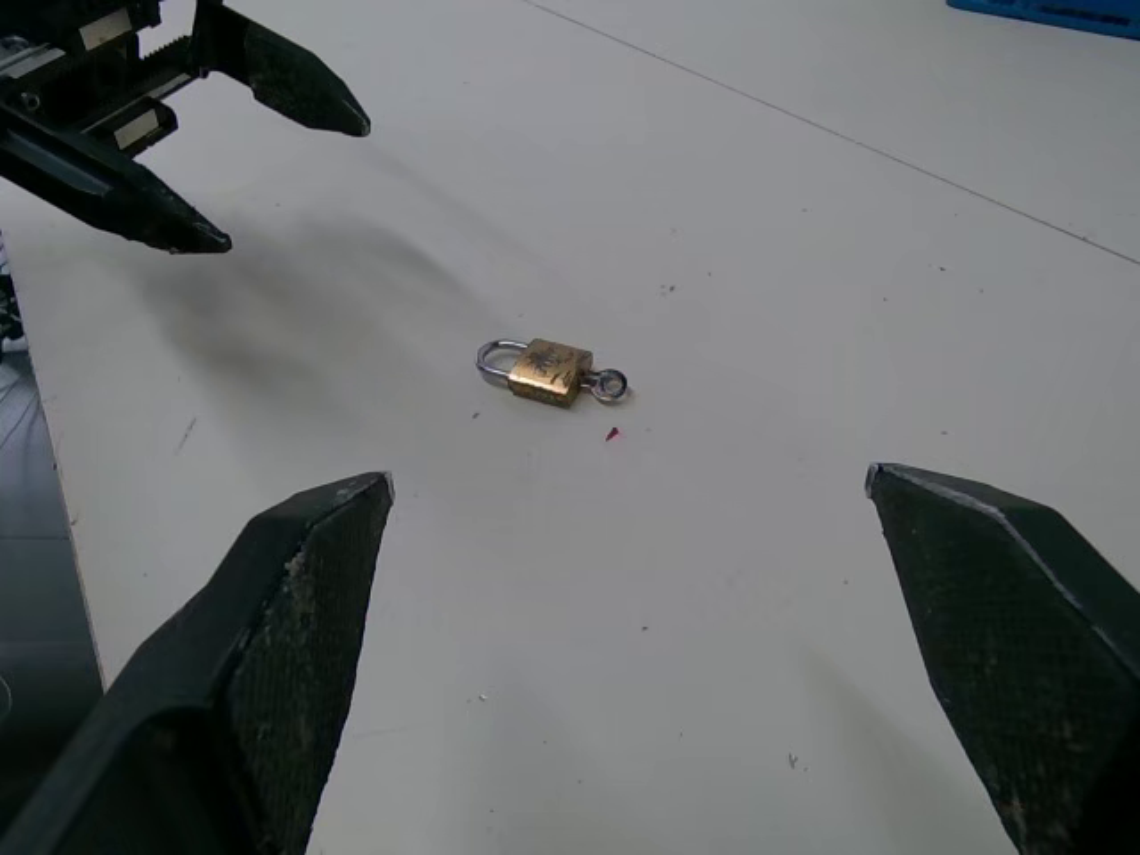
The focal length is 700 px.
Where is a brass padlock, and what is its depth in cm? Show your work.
Location: (547, 373)
Endpoints: (477, 354), (626, 391)
Size in the image = sqrt((626 - 477)^2 + (391 - 354)^2) = 154 px
Physical size: about 5.8 cm
Depth = focal length * physical size / size in the image = 700 * 5.8 / 154 = 26.4 cm
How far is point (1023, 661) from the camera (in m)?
0.069
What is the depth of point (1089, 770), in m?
0.061
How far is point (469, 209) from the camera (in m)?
0.331
